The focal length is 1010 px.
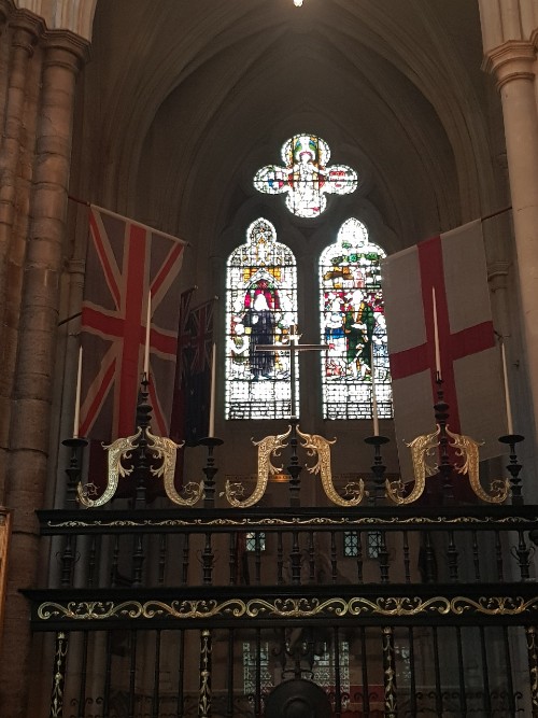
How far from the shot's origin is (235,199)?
17.2 metres

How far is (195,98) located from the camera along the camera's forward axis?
16.1 m

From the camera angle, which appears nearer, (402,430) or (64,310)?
(402,430)

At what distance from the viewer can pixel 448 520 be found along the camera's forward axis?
6.34 m

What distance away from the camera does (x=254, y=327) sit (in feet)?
53.1

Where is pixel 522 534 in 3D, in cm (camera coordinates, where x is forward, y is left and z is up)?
(626, -156, -108)

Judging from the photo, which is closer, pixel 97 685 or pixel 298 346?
pixel 298 346

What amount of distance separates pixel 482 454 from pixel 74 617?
5.06 metres

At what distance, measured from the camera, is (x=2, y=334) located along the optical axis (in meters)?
7.38

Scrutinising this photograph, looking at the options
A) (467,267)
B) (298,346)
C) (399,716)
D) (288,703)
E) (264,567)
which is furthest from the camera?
(264,567)

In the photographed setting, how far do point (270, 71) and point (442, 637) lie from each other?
9.25m

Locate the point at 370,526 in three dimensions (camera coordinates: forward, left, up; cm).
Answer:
(630, -63, -104)

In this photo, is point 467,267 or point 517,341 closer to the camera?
point 467,267

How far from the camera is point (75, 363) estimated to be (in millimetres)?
12383

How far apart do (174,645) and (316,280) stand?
246 inches

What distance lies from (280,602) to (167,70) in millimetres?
10438

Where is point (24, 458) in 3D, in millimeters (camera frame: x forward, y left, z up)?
(7086, 1710, -691)

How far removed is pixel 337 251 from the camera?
55.4 feet

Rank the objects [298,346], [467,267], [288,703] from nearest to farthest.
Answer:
[288,703] < [298,346] < [467,267]

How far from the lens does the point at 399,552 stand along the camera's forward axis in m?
14.4

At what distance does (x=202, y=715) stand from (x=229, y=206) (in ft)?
39.5

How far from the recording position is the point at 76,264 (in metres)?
13.1

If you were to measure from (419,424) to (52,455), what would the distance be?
4395mm
